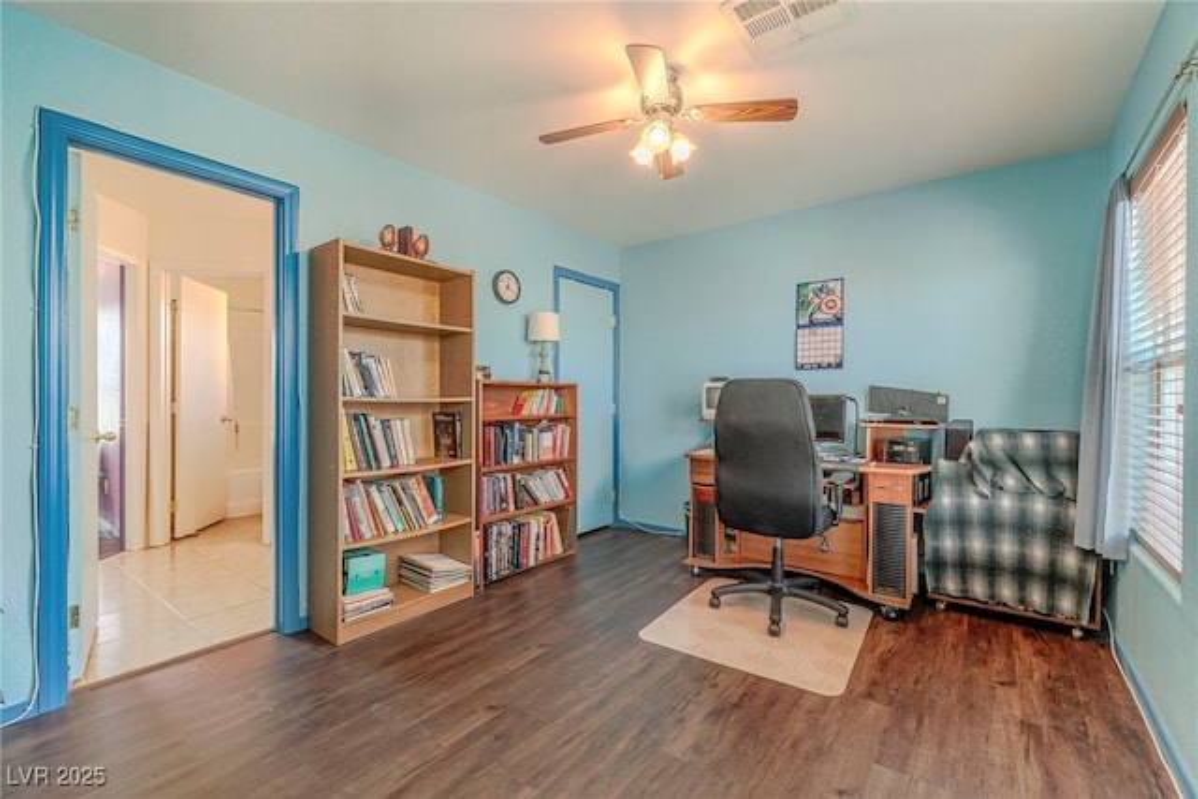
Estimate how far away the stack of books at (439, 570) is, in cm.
277.7
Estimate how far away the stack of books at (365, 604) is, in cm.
241.6
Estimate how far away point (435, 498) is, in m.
2.887
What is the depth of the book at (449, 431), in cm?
295.1
